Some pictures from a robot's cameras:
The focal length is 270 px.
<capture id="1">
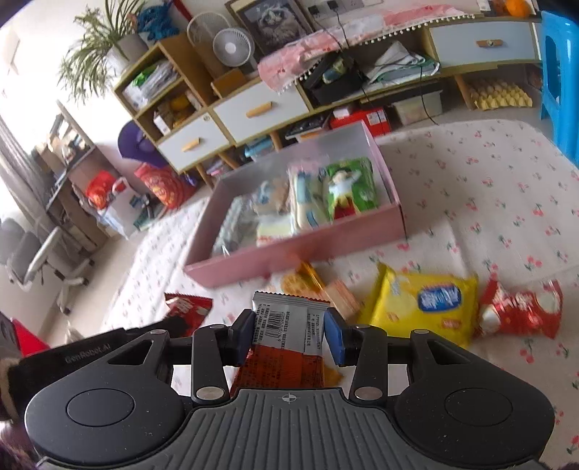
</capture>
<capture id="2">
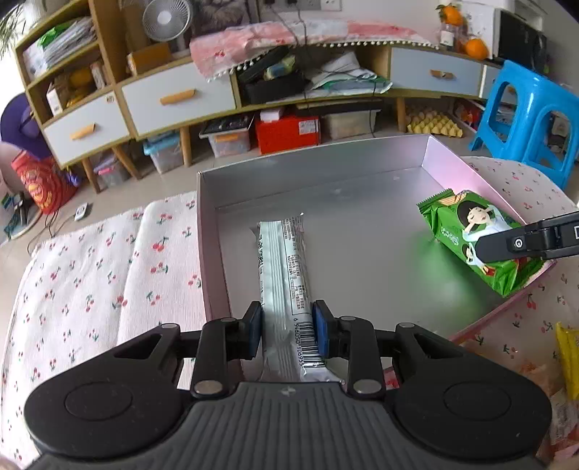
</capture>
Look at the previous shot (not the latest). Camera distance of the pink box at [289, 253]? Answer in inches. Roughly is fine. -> 11 inches.
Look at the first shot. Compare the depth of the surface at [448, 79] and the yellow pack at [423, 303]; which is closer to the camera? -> Looks like the yellow pack at [423, 303].
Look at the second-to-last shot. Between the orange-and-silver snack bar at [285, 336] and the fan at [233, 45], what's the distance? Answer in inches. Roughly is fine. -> Somewhere around 47 inches.
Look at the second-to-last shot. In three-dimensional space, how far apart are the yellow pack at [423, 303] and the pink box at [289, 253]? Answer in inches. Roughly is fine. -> About 6 inches, straight-line.
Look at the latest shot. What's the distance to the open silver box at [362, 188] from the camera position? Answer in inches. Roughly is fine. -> 10 inches from the camera.
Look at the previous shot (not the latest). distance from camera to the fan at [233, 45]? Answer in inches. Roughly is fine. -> Roughly 34 inches.
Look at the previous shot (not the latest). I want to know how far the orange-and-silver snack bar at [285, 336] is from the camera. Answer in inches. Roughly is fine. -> Its depth is about 5 inches.
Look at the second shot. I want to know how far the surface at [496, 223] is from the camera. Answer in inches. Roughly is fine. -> I'd estimate 6 inches.
